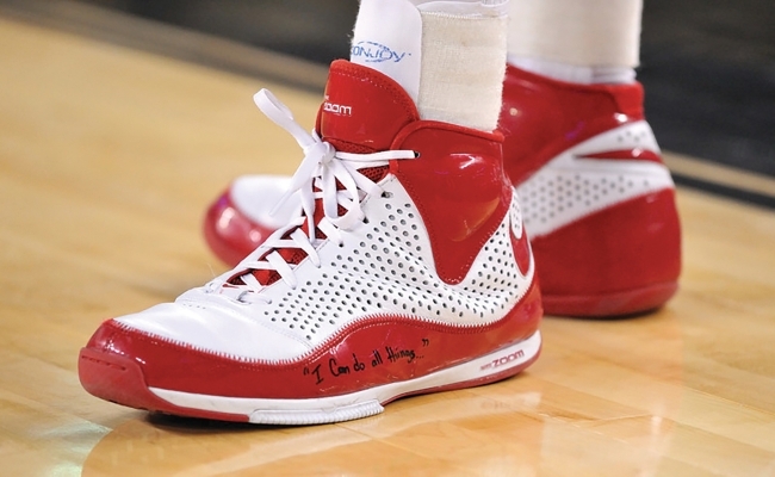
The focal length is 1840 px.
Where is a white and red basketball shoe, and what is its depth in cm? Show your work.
Pixel: (558, 191)
Edge pixels: (218, 198), (673, 198)
Span in the image = 673 - 218 = 455 px
Actual span ~ 32.2 cm
Depth = focal length * actual span / span in the image = 1840 * 32.2 / 455 = 130.2 cm
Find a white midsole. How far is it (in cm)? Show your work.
Pixel: (364, 396)
Edge pixels: (153, 392), (535, 353)
Span in the image = sqrt((535 - 153)**2 + (392 - 353)**2) = 384 px
Actual span ~ 22.9 cm
Depth = focal length * actual span / span in the image = 1840 * 22.9 / 384 = 109.7 cm
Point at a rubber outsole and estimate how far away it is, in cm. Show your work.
Pixel: (290, 410)
Edge pixels: (90, 392), (537, 357)
Span in the image = sqrt((537 - 90)**2 + (392 - 357)**2) = 448 px
Actual span ~ 25.4 cm
Depth = focal length * actual span / span in the image = 1840 * 25.4 / 448 = 104.3 cm
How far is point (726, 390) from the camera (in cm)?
117.2
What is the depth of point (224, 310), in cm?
105.1
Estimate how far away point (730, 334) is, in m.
1.302
